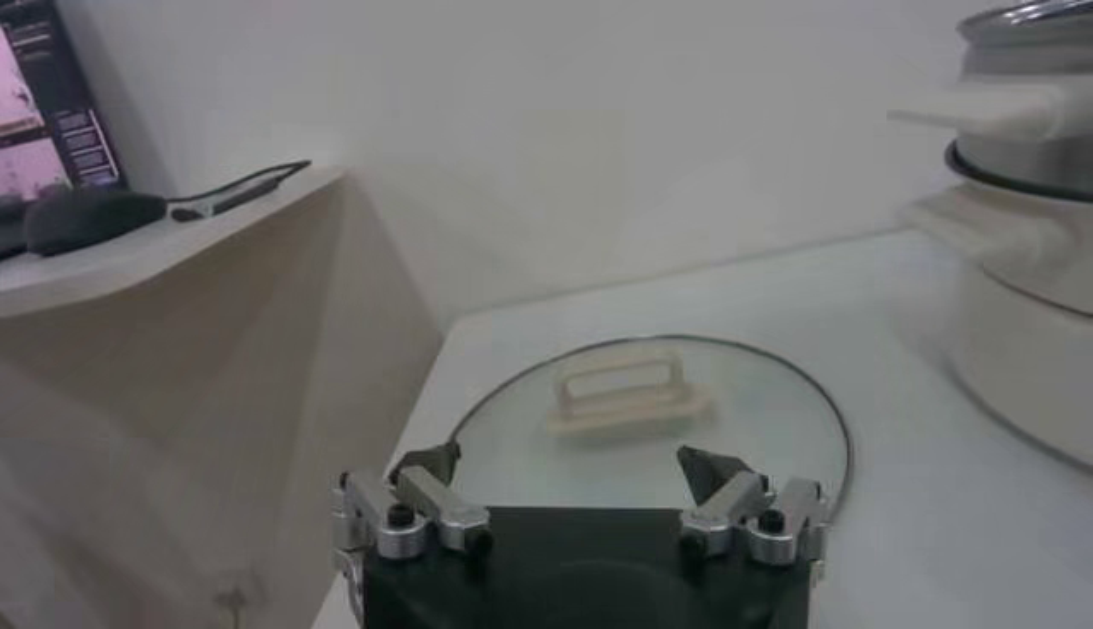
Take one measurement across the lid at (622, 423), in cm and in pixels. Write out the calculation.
Physical size ≈ 28.4 cm
Edges: (461, 423), (844, 423)
Apparent size = 844 - 461 = 383 px
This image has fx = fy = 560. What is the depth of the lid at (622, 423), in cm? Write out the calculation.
Depth = focal length * physical size / apparent size = 560 * 28.4 / 383 = 41.5 cm
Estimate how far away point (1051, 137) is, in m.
0.234
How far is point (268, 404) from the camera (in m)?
0.747
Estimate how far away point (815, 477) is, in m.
0.333
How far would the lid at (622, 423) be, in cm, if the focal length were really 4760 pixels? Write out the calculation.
Depth = focal length * physical size / apparent size = 4760 * 28.4 / 383 = 353.0 cm
